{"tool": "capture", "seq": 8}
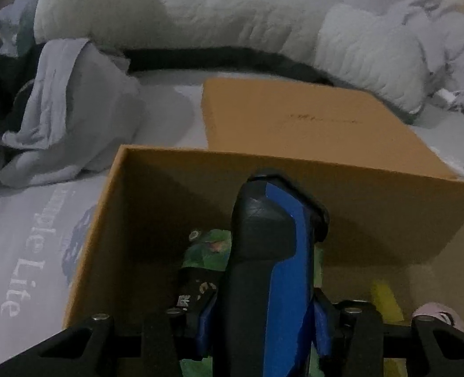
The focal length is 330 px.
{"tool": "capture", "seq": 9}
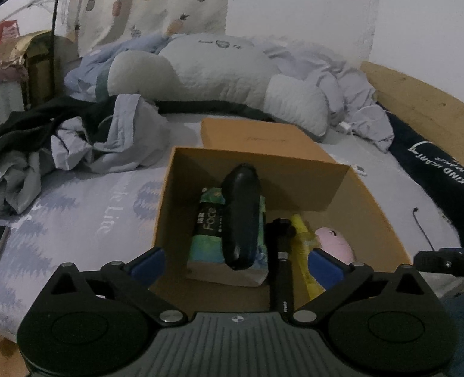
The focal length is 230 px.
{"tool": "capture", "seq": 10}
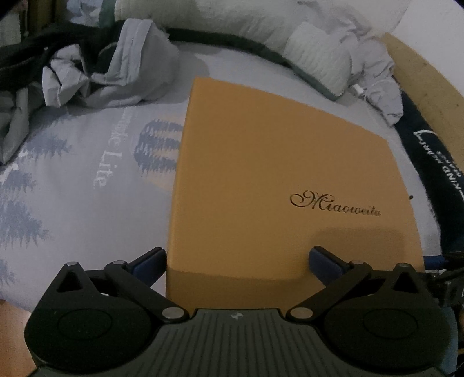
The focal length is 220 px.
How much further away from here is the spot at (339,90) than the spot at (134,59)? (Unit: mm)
around 288 millimeters

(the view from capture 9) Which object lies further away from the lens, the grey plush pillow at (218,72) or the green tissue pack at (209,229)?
the grey plush pillow

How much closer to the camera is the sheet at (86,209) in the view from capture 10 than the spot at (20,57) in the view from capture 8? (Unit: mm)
117 millimeters

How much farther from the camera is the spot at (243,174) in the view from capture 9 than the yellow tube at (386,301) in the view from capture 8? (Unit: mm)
58 millimeters

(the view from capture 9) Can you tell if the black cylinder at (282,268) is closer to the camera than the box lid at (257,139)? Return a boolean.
true

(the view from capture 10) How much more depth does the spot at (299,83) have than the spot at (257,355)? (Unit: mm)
around 554 millimeters

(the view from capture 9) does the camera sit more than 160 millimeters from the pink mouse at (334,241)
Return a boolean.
true

